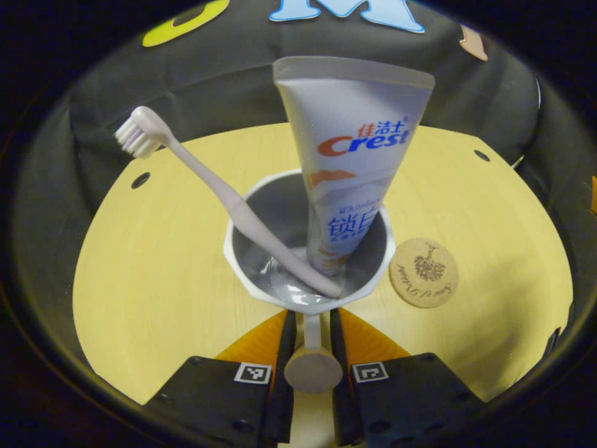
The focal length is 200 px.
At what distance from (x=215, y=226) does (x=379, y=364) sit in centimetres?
24.4

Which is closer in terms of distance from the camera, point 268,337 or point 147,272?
point 268,337

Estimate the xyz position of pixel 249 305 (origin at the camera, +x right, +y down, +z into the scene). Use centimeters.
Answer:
(-5.2, 9.5, 18.4)

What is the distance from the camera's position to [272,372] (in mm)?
61

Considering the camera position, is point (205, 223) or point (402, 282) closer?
point (402, 282)

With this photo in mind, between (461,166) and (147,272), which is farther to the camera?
(461,166)

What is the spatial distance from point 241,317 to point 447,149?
547mm

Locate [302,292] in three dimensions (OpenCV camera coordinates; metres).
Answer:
(0.003, 0.063, 0.153)

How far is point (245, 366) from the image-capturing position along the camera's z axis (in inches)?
2.43

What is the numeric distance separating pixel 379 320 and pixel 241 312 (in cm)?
14.0

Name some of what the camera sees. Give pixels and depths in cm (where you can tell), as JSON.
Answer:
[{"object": "light wooden desktop", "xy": [157, 280], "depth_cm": 20.3}, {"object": "white toothpaste tube", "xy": [352, 143], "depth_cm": 4.8}, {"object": "pale toothbrush", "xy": [207, 180]}, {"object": "round cork coaster", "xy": [423, 272], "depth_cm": 18.7}, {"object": "white cup", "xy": [257, 273]}]

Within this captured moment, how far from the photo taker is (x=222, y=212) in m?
0.26

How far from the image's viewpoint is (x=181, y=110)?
37.1 cm

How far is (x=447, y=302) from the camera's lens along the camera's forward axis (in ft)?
0.53

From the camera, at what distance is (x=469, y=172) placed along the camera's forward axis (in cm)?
29.6

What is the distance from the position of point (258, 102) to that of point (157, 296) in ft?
1.56

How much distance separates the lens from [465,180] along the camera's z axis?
280mm

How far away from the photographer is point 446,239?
0.21 m
